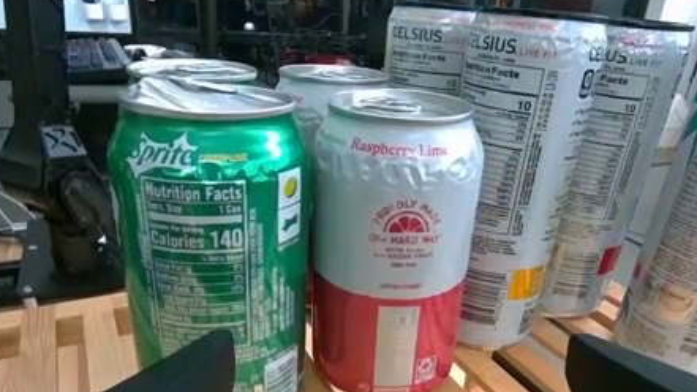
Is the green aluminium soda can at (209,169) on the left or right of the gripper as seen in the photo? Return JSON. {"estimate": "left"}
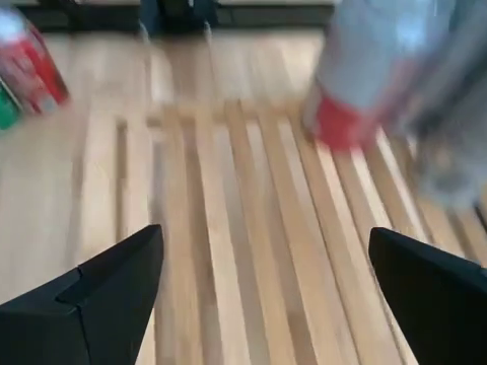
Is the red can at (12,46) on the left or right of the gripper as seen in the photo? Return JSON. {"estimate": "left"}
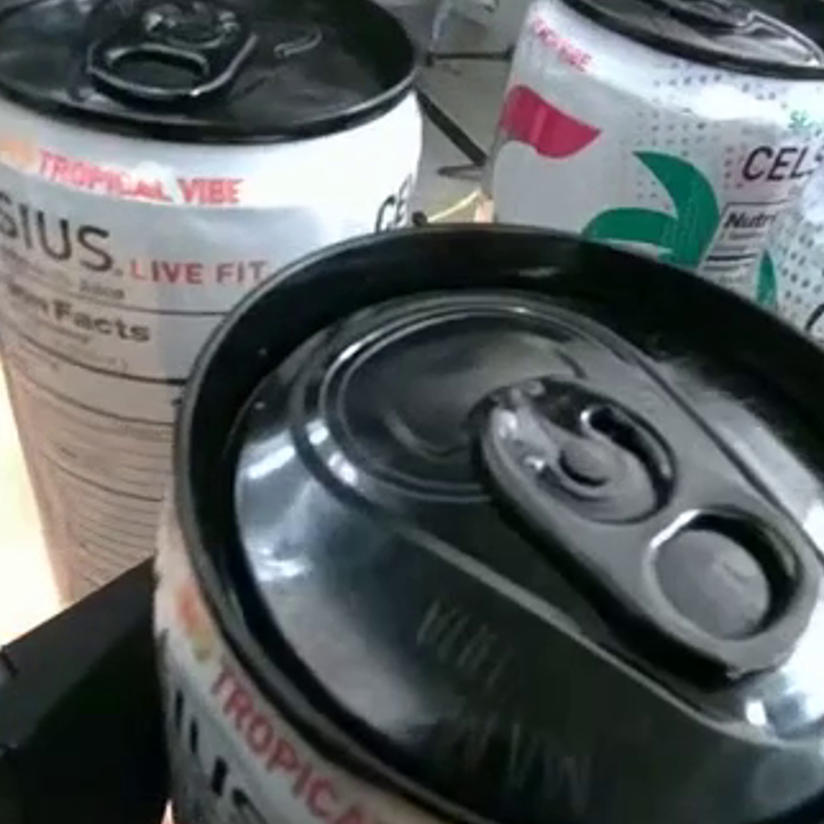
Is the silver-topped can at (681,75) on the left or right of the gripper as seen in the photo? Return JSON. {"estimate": "right"}
